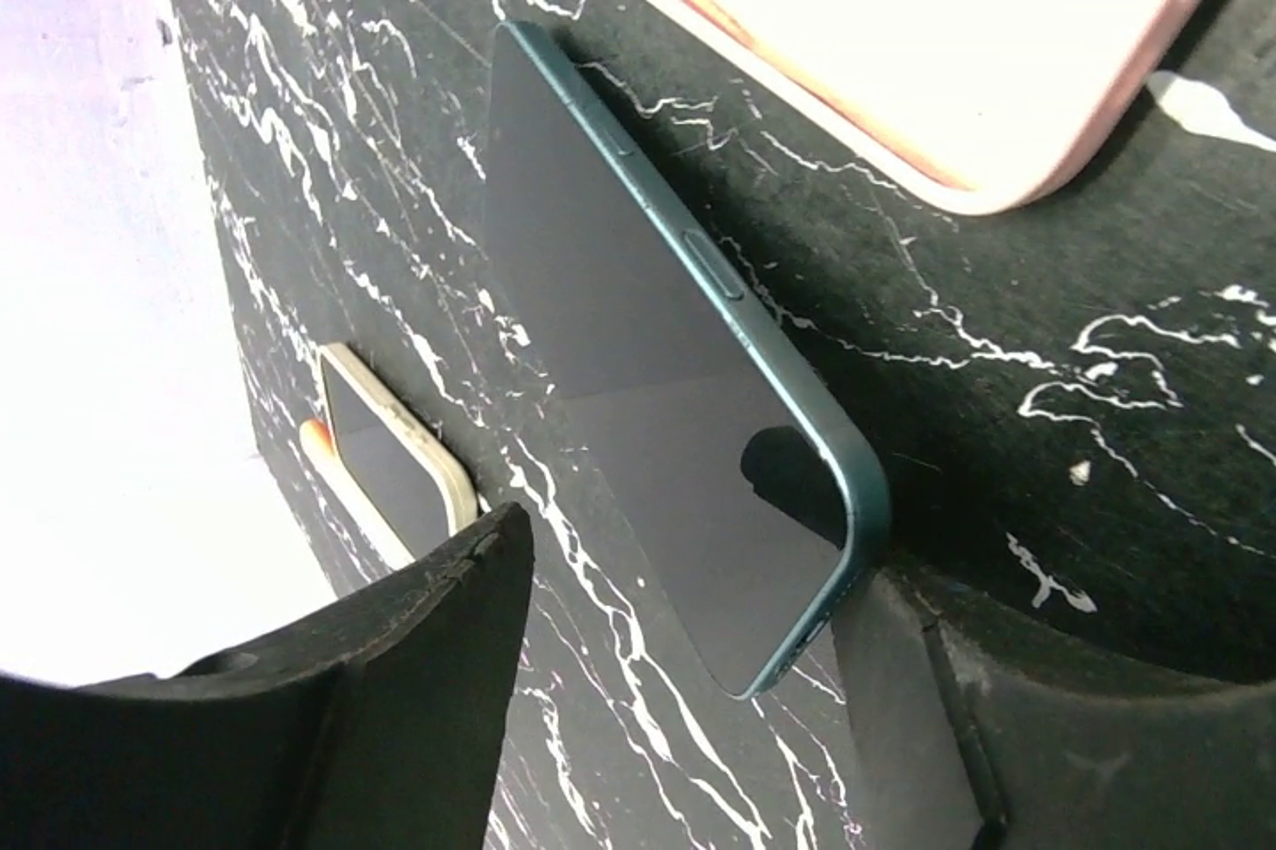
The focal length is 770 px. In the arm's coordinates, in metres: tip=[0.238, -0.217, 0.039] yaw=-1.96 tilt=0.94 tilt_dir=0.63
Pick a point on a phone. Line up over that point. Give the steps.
Phone: pixel (736, 461)
Where the gripper would land: (696, 514)
Offset right in the picture ≈ 0.014 m
Offset up in the picture ≈ 0.019 m
Picture right, in the arm's axes = (cos(yaw), sin(yaw)) = (cos(-1.96), sin(-1.96)) = (-0.379, -0.925)
Picture up, in the arm's axes = (-sin(yaw), cos(yaw)) = (0.925, -0.379)
Move = offset right · picture right + offset up · picture up = 0.014 · (-0.379, -0.925) + 0.019 · (0.925, -0.379) = (0.012, -0.020) m
Target = tip + move = (0.238, -0.217) + (0.012, -0.020) = (0.250, -0.237) m
Distance to move = √(0.012² + (-0.020)²) = 0.023 m
Lined up already (within 0.02 m)? 0.023 ≥ 0.02, so no
